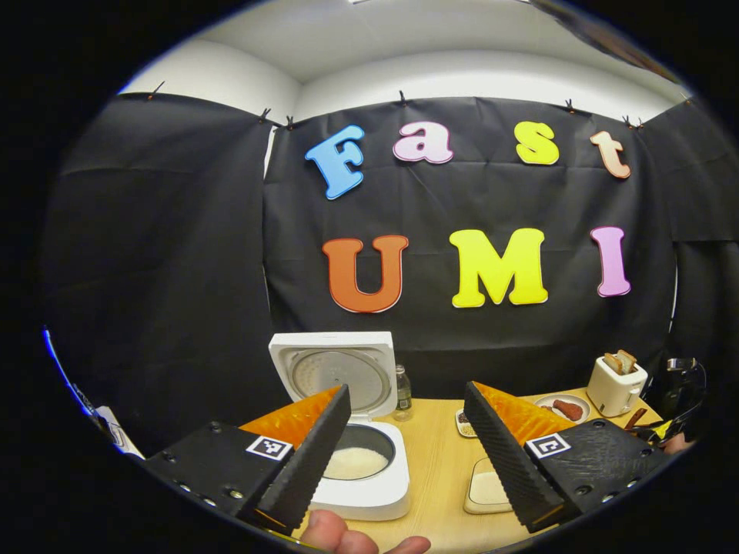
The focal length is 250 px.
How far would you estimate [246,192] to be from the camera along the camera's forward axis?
0.802 meters

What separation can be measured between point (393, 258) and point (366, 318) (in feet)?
0.808

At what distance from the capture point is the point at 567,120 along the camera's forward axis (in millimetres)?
544

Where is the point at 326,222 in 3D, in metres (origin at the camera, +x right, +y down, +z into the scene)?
(-0.163, -0.222, 0.866)

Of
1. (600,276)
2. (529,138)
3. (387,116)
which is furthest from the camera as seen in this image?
(387,116)

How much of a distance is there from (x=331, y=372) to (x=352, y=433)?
0.565ft

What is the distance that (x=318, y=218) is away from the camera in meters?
0.875

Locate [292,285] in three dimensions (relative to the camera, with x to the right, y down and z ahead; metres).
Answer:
(-0.285, 0.032, 0.870)

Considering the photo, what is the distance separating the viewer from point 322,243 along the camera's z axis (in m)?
0.873

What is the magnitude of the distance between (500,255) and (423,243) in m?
0.256

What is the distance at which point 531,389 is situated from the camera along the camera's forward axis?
0.630 m

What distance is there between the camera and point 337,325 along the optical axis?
827mm

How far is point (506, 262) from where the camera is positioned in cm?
69.0

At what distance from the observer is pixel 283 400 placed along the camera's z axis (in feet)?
2.685

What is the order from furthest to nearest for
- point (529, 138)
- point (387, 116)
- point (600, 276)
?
1. point (387, 116)
2. point (529, 138)
3. point (600, 276)

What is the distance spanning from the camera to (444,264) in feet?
2.463

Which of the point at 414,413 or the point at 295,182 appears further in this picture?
the point at 295,182

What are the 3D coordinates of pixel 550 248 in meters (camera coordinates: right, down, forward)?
(0.584, -0.114, 0.641)

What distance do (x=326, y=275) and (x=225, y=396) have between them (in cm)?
62.2

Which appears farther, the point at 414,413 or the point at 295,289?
the point at 295,289

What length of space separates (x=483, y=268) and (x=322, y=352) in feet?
1.882

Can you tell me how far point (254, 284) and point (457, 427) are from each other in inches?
32.32
